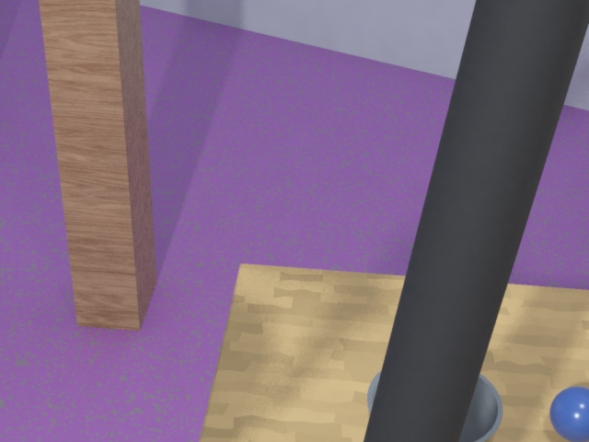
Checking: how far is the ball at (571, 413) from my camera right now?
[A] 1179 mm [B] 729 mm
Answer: B
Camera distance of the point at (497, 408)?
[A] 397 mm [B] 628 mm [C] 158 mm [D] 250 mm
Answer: B
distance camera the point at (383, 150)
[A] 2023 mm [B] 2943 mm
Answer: B
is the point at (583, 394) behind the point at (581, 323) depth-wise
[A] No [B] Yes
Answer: A
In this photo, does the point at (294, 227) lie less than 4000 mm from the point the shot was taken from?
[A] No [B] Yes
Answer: B
